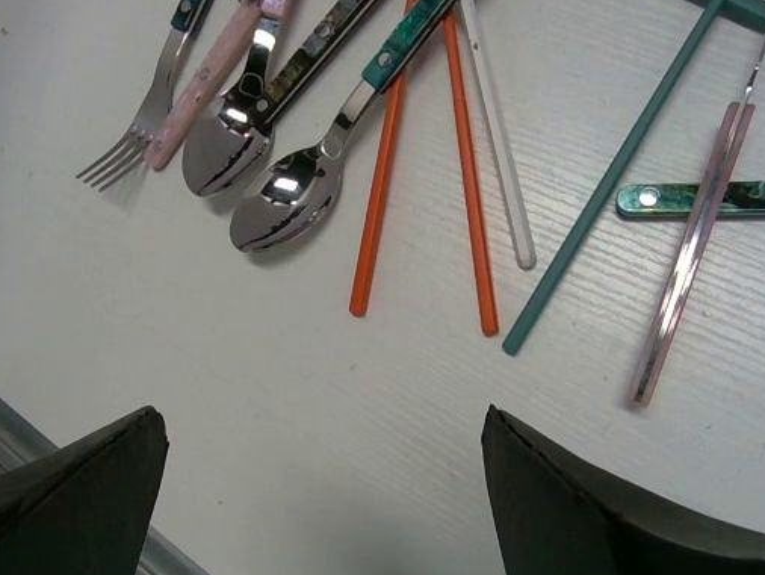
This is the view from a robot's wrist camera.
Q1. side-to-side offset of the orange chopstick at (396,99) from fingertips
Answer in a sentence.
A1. That's 27 millimeters to the right.

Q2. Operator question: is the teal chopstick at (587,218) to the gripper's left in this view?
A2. No

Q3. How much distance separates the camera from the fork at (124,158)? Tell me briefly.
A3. Looks like 340 millimeters.

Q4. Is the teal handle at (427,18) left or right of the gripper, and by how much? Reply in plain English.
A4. 39 millimeters to the right to line up with the teal handle at (427,18).

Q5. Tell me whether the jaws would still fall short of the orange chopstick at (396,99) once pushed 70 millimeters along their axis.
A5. Yes

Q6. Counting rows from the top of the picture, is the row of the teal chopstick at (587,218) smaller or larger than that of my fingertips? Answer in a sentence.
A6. The row number is smaller for the teal chopstick at (587,218).

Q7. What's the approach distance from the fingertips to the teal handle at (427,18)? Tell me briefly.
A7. Something like 194 millimeters.

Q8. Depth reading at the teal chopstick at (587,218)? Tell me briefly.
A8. Looks like 243 millimeters.

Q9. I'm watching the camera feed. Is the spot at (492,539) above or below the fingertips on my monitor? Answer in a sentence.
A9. In the 2D image, the spot at (492,539) is below the fingertips.

